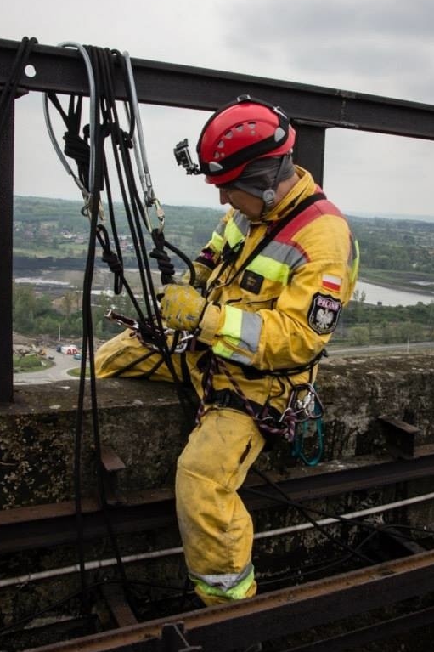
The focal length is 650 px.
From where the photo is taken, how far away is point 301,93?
131 inches

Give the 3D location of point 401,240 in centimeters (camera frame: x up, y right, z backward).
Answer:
(102, 220, -776)

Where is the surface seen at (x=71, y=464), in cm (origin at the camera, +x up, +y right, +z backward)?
(-63, -66, -300)

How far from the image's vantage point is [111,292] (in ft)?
10.2

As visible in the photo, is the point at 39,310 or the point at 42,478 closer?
the point at 42,478

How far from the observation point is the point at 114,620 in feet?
9.38

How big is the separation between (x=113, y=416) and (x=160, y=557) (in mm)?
748

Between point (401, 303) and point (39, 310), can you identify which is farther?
point (401, 303)

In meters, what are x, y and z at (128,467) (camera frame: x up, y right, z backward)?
(-0.67, -0.42, -3.13)

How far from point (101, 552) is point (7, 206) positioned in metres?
1.63

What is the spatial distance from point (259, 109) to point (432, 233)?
7.35 meters

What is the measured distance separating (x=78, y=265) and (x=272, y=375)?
175 cm

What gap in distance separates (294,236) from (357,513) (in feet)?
5.94

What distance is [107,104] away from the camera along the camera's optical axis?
2.71 m

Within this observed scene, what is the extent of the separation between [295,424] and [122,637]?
1.11 metres

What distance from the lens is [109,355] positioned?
3495mm

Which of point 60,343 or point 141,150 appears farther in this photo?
point 60,343

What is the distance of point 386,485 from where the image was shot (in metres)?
3.84

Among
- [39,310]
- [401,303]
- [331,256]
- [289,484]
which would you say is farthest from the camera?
[401,303]

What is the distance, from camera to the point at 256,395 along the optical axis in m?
2.85

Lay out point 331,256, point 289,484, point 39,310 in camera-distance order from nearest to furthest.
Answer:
point 331,256 < point 289,484 < point 39,310

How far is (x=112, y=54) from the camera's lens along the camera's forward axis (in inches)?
108

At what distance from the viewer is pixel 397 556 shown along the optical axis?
3.75 meters
